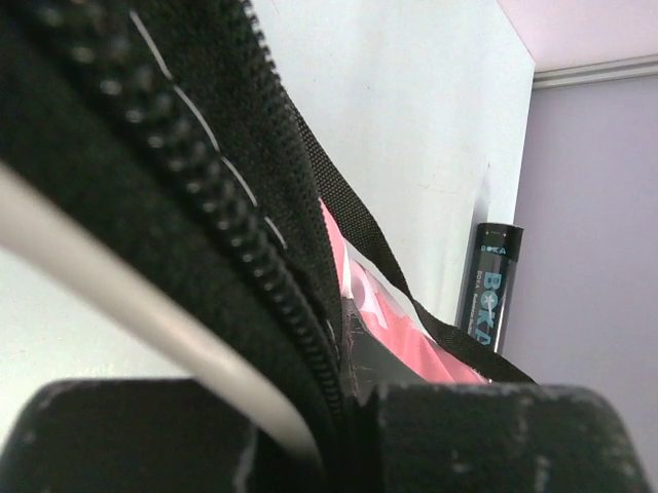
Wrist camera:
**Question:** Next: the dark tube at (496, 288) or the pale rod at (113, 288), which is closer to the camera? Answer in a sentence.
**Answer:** The nearer to the camera, of the dark tube at (496, 288) and the pale rod at (113, 288), is the pale rod.

